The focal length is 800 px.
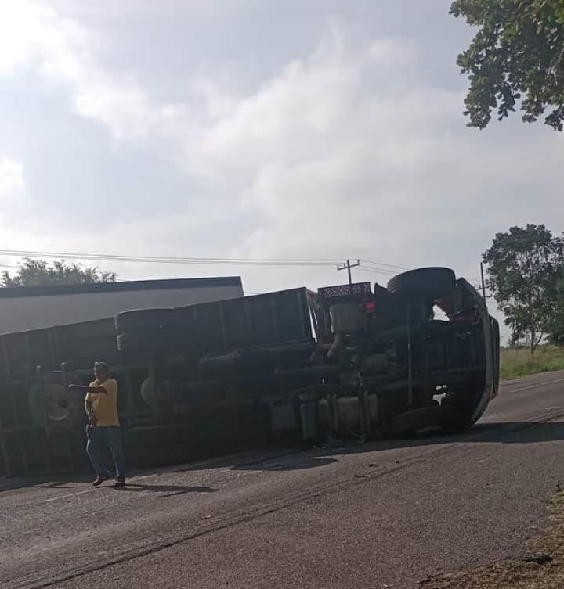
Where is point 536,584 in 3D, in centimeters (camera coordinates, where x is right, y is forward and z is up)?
(145, 456, -166)

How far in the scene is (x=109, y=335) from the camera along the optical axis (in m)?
13.1

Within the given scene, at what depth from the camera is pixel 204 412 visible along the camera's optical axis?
12.5 m

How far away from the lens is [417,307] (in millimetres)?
12062

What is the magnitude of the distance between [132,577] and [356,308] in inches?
293

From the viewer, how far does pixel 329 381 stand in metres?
12.4

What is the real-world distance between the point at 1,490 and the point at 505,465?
700 centimetres

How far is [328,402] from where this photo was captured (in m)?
12.2

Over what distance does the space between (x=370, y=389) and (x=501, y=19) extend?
6.34 metres

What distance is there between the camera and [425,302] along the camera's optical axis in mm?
12086

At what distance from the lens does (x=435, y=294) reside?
39.7ft

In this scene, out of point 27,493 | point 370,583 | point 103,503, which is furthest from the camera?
point 27,493

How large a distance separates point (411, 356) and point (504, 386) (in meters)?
16.7

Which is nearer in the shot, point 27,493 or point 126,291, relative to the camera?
point 27,493

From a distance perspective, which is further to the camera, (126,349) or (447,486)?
(126,349)

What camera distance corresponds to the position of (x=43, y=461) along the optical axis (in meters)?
13.2

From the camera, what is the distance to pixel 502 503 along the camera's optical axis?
6.66m

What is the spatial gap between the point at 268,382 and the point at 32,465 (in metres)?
4.24

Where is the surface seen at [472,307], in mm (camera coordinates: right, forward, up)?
(2921, 12234, -204)

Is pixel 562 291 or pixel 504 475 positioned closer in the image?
pixel 504 475

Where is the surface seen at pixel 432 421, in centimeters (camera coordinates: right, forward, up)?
(220, 1164, -186)

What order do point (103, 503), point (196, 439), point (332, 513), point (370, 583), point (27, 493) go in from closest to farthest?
point (370, 583) < point (332, 513) < point (103, 503) < point (27, 493) < point (196, 439)

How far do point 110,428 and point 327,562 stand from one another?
18.4ft
